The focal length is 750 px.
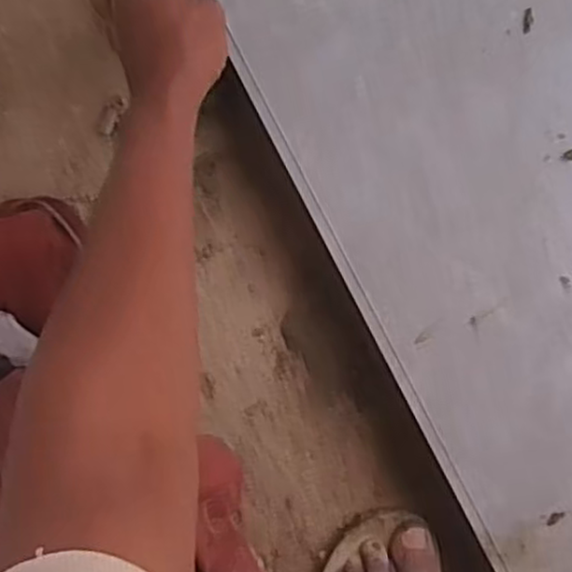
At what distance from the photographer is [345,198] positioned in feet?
1.812

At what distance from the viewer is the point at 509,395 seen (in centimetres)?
56.1

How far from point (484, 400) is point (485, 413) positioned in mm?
10

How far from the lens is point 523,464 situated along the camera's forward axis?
563mm

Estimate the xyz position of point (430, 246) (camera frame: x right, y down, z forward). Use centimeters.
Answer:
(10.6, -2.9, 55.6)

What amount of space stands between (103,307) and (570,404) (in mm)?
379

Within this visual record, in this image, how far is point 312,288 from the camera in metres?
0.605

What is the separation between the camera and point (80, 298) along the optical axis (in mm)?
337

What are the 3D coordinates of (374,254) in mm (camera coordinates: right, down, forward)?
(64, -23, 554)

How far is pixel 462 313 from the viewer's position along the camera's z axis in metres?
0.558

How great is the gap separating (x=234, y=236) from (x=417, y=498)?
26.0cm

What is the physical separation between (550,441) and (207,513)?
0.262 metres

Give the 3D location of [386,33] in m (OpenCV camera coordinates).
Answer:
(0.073, -0.185, 0.554)

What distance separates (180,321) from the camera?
0.360 meters

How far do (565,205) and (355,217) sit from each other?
15.3 cm

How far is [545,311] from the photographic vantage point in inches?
21.97

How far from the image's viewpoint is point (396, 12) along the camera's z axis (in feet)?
1.816

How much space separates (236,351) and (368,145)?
19.2cm
